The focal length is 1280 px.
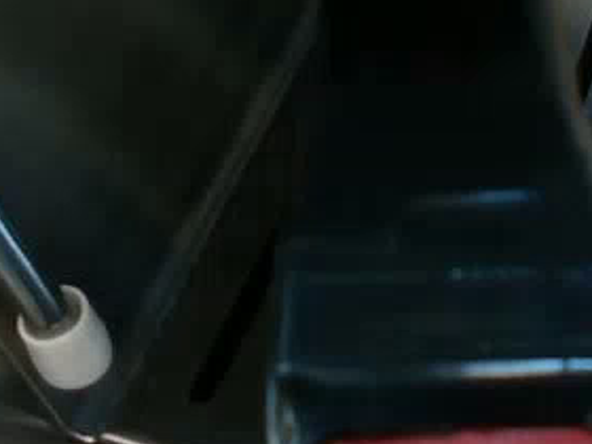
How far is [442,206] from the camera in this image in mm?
88

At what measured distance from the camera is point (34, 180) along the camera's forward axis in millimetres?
212

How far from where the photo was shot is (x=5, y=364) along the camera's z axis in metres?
0.219

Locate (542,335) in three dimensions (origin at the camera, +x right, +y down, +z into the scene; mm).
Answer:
(16, 7, 81)

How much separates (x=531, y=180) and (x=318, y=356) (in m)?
0.021

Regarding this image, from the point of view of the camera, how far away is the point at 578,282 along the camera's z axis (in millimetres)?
84

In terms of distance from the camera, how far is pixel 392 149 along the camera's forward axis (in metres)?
0.092

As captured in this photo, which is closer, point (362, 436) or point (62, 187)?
point (362, 436)

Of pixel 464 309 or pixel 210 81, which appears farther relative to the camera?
pixel 210 81

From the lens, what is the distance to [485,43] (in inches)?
3.94

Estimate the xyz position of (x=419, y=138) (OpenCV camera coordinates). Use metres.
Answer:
(0.009, -0.006, 0.093)

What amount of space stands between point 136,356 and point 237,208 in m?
0.039

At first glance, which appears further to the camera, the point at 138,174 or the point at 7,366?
the point at 138,174

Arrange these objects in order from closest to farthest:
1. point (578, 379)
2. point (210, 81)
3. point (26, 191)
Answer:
point (578, 379) < point (26, 191) < point (210, 81)

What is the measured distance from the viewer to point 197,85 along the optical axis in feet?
0.844

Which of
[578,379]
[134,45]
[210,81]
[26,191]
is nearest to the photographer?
[578,379]

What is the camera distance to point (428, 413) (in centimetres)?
8.1

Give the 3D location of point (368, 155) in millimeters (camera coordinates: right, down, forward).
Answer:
(5, -5, 92)

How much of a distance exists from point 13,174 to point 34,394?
0.043 meters

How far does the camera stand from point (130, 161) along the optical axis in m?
0.238

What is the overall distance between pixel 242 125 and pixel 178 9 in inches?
1.55

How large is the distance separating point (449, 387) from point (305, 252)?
14 mm
